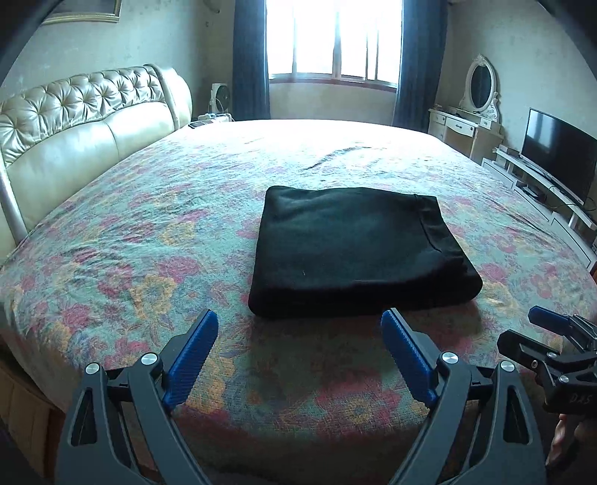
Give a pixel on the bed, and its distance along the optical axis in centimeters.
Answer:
(149, 239), 35.6 centimeters

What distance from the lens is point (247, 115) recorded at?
8.871ft

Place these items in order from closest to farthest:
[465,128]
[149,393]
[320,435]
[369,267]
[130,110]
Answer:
[149,393] → [320,435] → [369,267] → [130,110] → [465,128]

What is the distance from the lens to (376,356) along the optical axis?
0.20 metres

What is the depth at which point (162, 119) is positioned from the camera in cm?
115.4

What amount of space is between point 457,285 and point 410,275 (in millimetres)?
79

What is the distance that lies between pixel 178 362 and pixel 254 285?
158 mm

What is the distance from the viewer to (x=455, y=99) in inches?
83.44

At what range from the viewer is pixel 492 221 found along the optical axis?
426 mm

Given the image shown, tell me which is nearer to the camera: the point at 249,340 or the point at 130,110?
the point at 249,340

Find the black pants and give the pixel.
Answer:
[355, 250]

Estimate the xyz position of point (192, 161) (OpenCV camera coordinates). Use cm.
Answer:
(-37.7, -31.4, 71.0)

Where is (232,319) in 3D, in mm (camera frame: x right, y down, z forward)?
(-74, 78, 238)

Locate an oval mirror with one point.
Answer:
(480, 84)

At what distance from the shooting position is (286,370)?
195 millimetres

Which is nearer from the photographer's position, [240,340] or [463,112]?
[240,340]

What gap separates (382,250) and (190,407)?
0.883ft

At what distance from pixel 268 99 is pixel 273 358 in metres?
3.27

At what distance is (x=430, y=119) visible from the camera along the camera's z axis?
243.6 cm

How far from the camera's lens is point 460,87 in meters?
1.96
